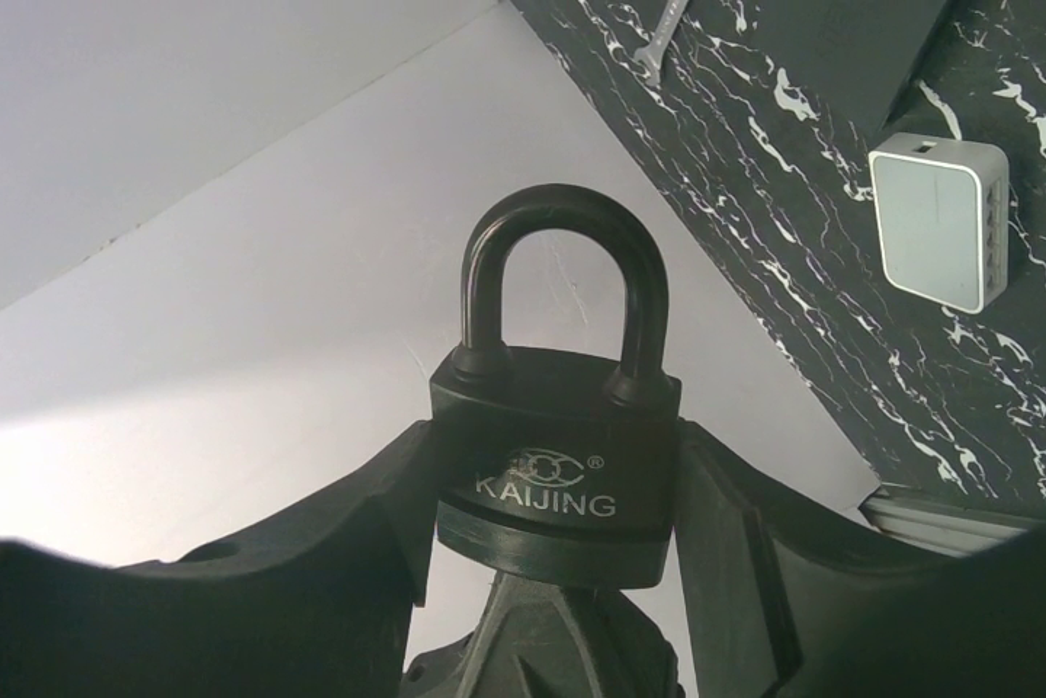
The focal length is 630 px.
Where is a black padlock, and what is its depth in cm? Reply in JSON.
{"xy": [560, 418], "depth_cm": 12.9}
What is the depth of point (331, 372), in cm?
68.6
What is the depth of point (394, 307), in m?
0.70
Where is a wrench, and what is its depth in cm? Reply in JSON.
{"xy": [650, 54], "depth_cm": 53.1}
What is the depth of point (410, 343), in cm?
70.1
